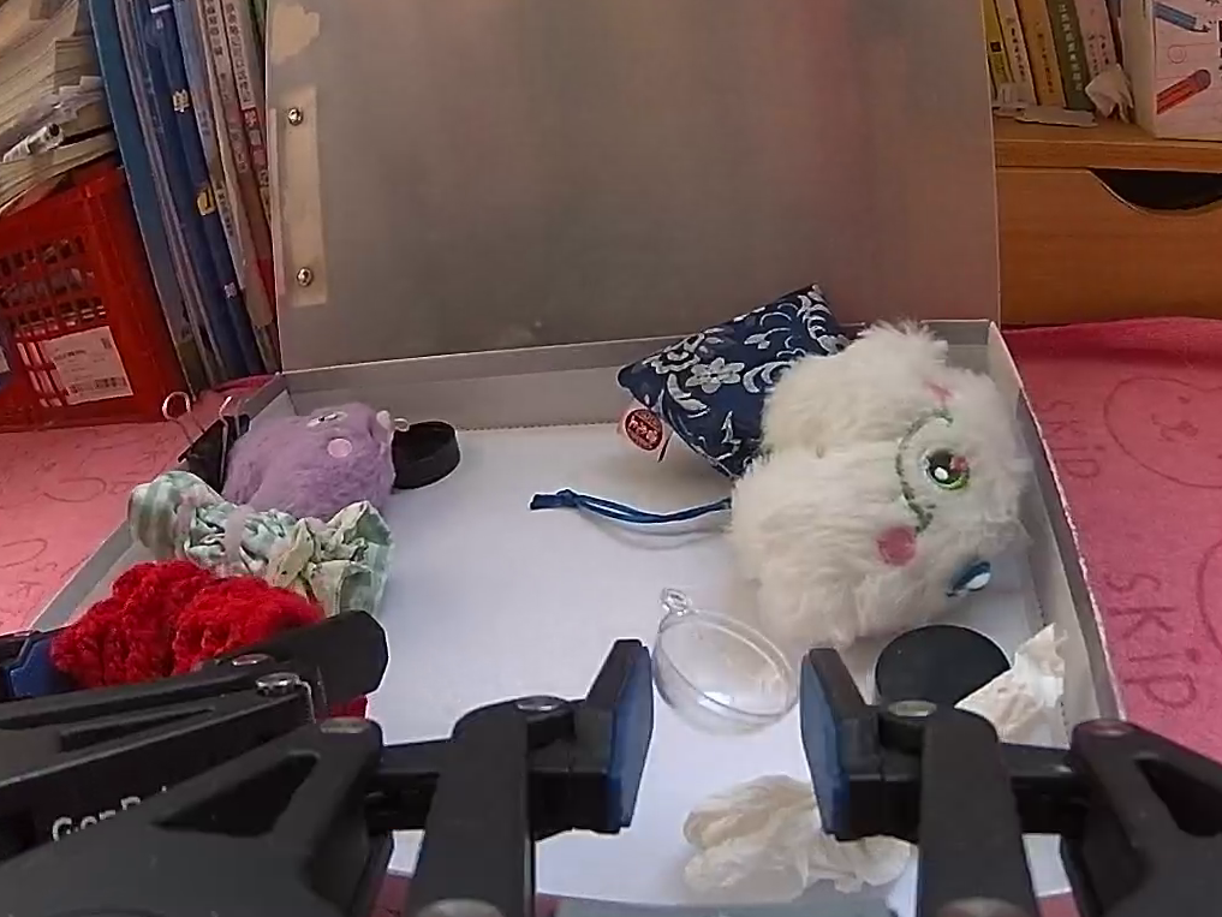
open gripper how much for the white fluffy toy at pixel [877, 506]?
3 inches.
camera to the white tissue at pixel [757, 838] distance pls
6 inches.
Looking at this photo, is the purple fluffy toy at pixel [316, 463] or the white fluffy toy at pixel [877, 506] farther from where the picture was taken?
The purple fluffy toy.
